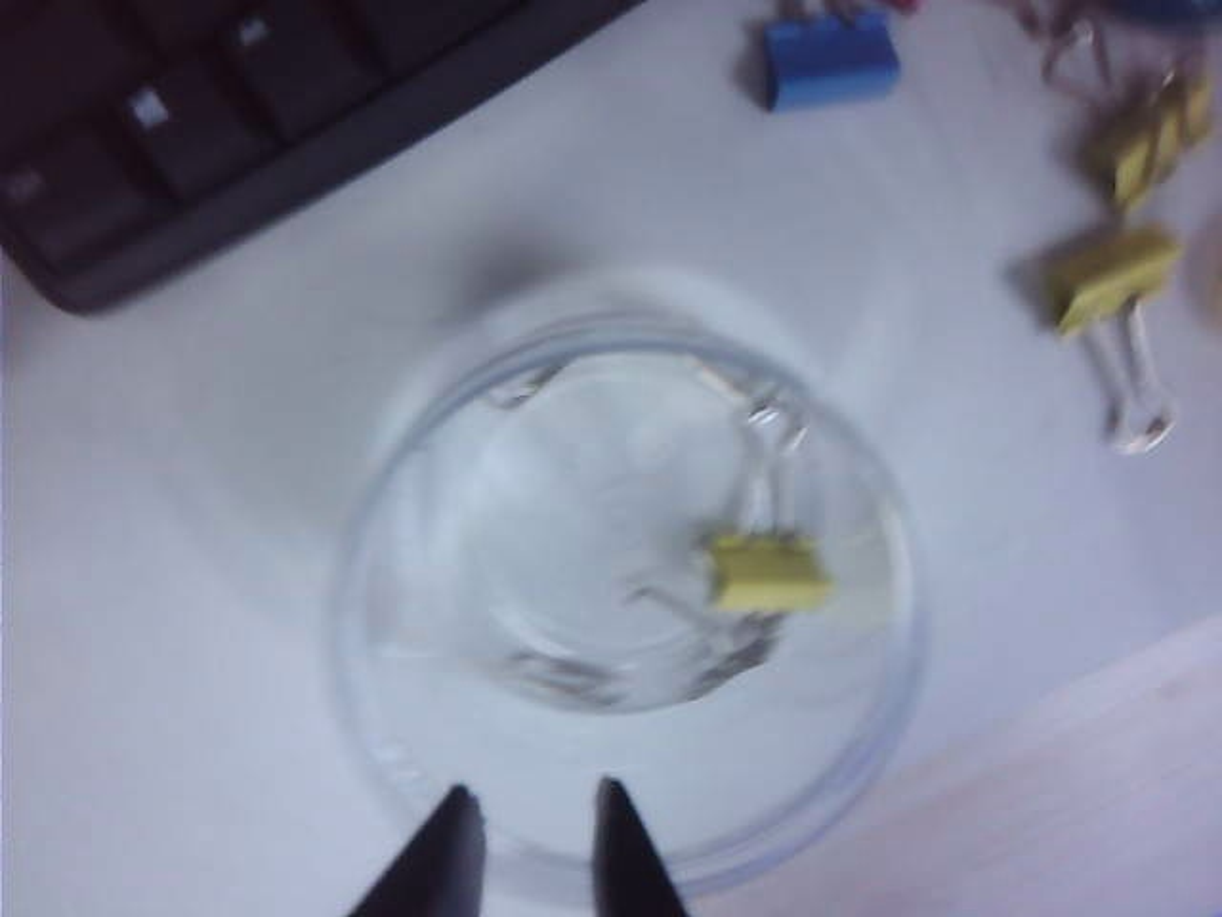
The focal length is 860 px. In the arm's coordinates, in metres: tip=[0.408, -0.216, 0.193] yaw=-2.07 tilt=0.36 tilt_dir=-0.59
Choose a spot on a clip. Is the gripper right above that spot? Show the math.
Clip: at (825, 58)
Going straight down, the gripper lands at: (571, 552)
Error right in the picture ≈ 0.049 m
Error up in the picture ≈ 0.108 m
Picture right, in the arm's axes = (cos(yaw), sin(yaw)) = (cos(-2.07), sin(-2.07)) = (-0.479, -0.878)
Picture up, in the arm's axes = (-sin(yaw), cos(yaw)) = (0.878, -0.479)
Move = error right × picture right + error up × picture up = 0.049 × (-0.479, -0.878) + 0.108 × (0.878, -0.479) = (0.071, -0.095) m
New position = tip + move = (0.408, -0.216) + (0.071, -0.095) = (0.479, -0.311) m
Length of the move = √(0.071² + (-0.095)²) = 0.119 m
Lined up (within 0.02 m)? 0.119 ≥ 0.02, so no
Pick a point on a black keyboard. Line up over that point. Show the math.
Black keyboard: at (167, 125)
Going straight down, the gripper lands at: (571, 552)
Error right in the picture ≈ -0.075 m
Error up in the picture ≈ 0.087 m
Picture right, in the arm's axes = (cos(yaw), sin(yaw)) = (cos(-2.07), sin(-2.07)) = (-0.479, -0.878)
Picture up, in the arm's axes = (-sin(yaw), cos(yaw)) = (0.878, -0.479)
Move = error right × picture right + error up × picture up = -0.075 × (-0.479, -0.878) + 0.087 × (0.878, -0.479) = (0.112, 0.024) m
New position = tip + move = (0.408, -0.216) + (0.112, 0.024) = (0.520, -0.192) m
Length of the move = √(0.112² + 0.024²) = 0.115 m
Lined up before the move (within 0.02 m)? 0.115 ≥ 0.02, so no
